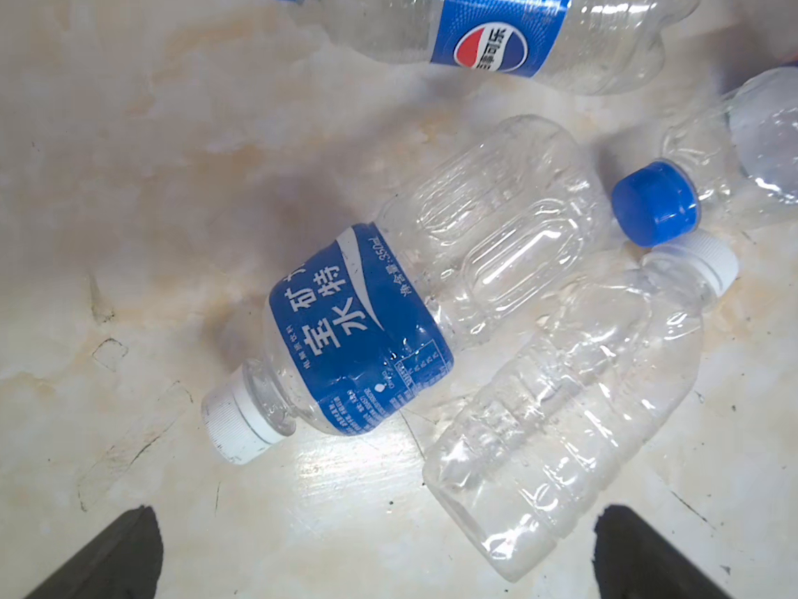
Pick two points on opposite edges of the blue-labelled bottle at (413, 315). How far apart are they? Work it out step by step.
Physical size ≈ 5.8 cm
Endpoints: (348, 229), (451, 365)
Size in the image = √((451 - 348)² + (365 - 229)²) = 171 px
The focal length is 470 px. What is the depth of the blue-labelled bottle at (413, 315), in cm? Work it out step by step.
Depth = focal length × physical size / size in the image = 470 × 5.8 / 171 = 15.9 cm
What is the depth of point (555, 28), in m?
0.162
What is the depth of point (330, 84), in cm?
20.6
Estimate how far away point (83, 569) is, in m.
0.076
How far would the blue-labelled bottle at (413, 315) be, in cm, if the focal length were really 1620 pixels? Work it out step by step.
Depth = focal length × physical size / size in the image = 1620 × 5.8 / 171 = 54.9 cm
